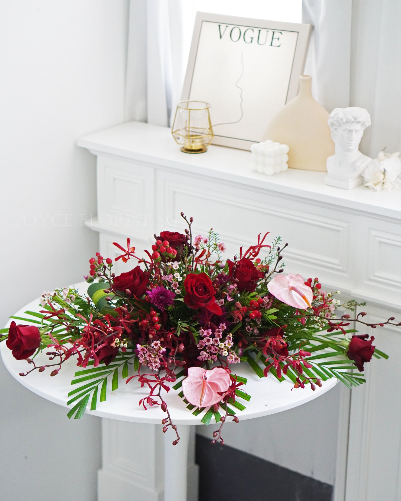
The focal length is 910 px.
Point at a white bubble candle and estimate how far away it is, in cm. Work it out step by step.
Location: (269, 157)
Edges: (251, 157), (287, 157)
Span in pixels = 287 - 251 = 36 px
Actual span ≈ 6.9 cm
Depth = focal length * actual span / span in pixels = 910 * 6.9 / 36 = 174.4 cm
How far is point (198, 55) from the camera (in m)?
1.88
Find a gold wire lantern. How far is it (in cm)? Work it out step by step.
Location: (192, 126)
Edges: (191, 100), (194, 152)
Span in pixels = sqrt((194 - 191)^2 + (152 - 100)^2) = 52 px
Actual span ≈ 10.5 cm
Depth = focal length * actual span / span in pixels = 910 * 10.5 / 52 = 183.8 cm
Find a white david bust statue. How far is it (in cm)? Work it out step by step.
Location: (347, 147)
Edges: (344, 188), (350, 107)
Span in pixels = sqrt((350 - 344)^2 + (188 - 107)^2) = 81 px
Actual span ≈ 14.5 cm
Depth = focal length * actual span / span in pixels = 910 * 14.5 / 81 = 162.9 cm
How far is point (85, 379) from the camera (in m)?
1.49
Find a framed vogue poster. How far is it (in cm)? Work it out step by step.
Location: (244, 73)
Edges: (217, 143), (263, 21)
Span in pixels = sqrt((263 - 217)^2 + (143 - 21)^2) = 130 px
Actual span ≈ 26.3 cm
Depth = focal length * actual span / span in pixels = 910 * 26.3 / 130 = 184.1 cm
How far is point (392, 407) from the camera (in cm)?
169.1
